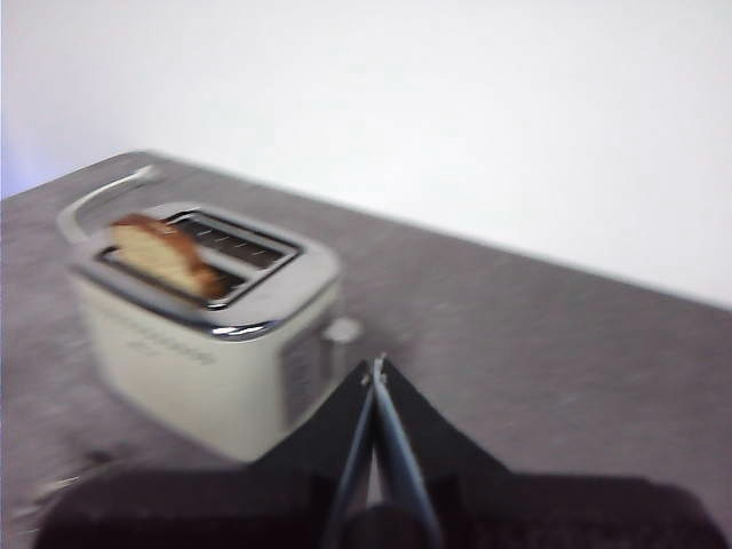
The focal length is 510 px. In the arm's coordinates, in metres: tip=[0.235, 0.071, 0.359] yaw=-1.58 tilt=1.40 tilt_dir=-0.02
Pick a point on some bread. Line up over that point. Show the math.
Bread: pixel (162, 256)
Where the gripper would land: below the image
Offset right in the image: about -0.170 m
Offset up in the image: about 0.290 m
Image right, in the arm's axes = (cos(yaw), sin(yaw)) = (cos(-1.58), sin(-1.58)) = (-0.009, -1.000)
Image up, in the arm's axes = (-sin(yaw), cos(yaw)) = (1.000, -0.009)
Move = offset right * image right + offset up * image up = -0.170 * (-0.009, -1.000) + 0.290 * (1.000, -0.009) = (0.292, 0.167) m
New position = tip + move = (0.235, 0.071) + (0.292, 0.167) = (0.527, 0.238) m
Length of the move = sqrt(0.292^2 + 0.167^2) = 0.336 m
Lined up to begin with (within 0.02 m)? 0.336 >= 0.02, so no
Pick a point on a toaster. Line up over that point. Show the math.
Toaster: pixel (199, 326)
Where the gripper would land: below the image
Offset right in the image: about -0.127 m
Offset up in the image: about 0.238 m
Image right, in the arm's axes = (cos(yaw), sin(yaw)) = (cos(-1.58), sin(-1.58)) = (-0.009, -1.000)
Image up, in the arm's axes = (-sin(yaw), cos(yaw)) = (1.000, -0.009)
Move = offset right * image right + offset up * image up = -0.127 * (-0.009, -1.000) + 0.238 * (1.000, -0.009) = (0.239, 0.125) m
New position = tip + move = (0.235, 0.071) + (0.239, 0.125) = (0.474, 0.196) m
Length of the move = sqrt(0.239^2 + 0.125^2) = 0.270 m
Lined up to begin with (within 0.02 m)? 0.270 >= 0.02, so no
